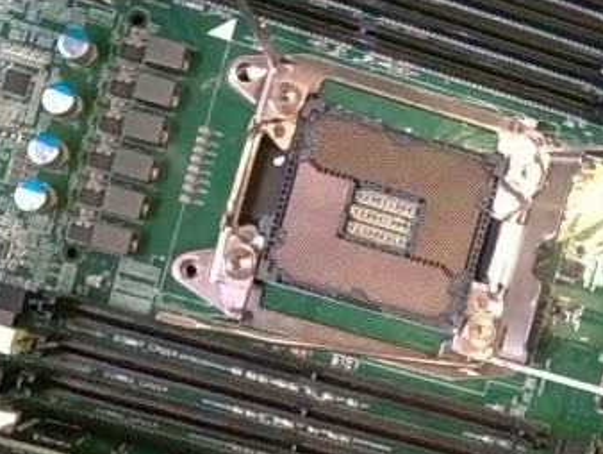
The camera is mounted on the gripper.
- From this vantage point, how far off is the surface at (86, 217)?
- 0.192 m
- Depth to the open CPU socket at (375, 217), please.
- 0.199 m
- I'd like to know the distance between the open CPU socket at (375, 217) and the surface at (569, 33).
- 0.075 m
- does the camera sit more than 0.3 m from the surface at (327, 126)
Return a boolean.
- false
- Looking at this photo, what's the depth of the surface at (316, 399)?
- 0.193 m
